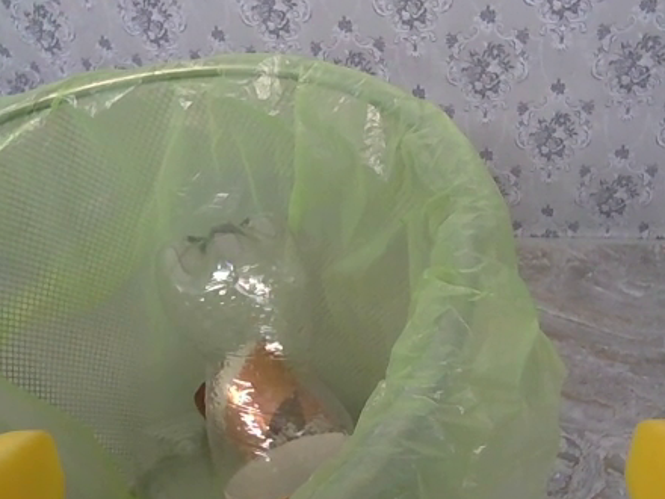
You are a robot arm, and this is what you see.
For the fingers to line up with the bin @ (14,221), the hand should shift 15.9 cm left.
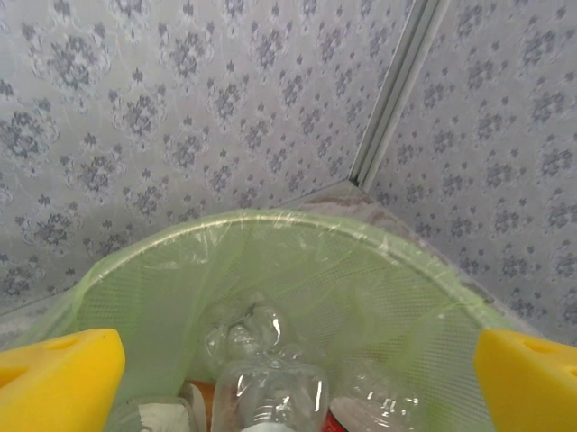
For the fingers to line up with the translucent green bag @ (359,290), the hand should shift 4.7 cm right.
